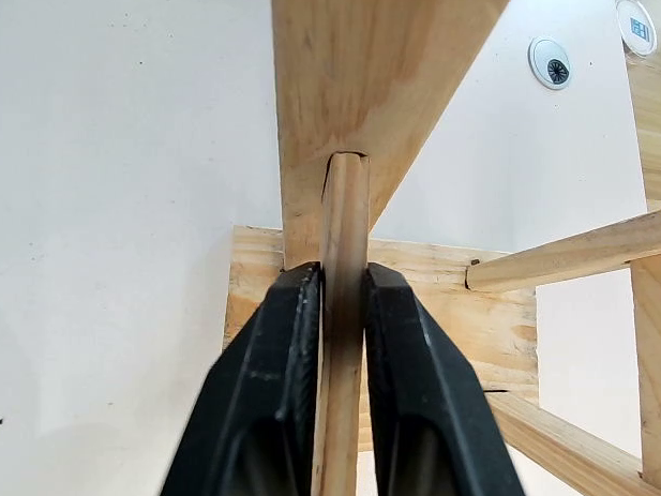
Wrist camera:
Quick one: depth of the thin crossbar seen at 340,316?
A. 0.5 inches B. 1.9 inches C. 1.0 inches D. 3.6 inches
D.
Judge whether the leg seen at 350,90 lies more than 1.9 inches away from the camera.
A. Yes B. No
A.
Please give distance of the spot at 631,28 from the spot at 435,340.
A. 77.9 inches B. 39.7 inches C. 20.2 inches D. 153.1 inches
C.
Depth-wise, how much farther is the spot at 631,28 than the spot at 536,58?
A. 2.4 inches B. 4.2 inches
A.
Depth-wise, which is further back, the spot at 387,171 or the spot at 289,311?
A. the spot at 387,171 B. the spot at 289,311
A.
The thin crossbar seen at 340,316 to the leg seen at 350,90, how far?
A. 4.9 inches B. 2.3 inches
B.
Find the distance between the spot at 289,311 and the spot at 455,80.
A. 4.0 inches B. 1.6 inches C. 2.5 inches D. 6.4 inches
C.
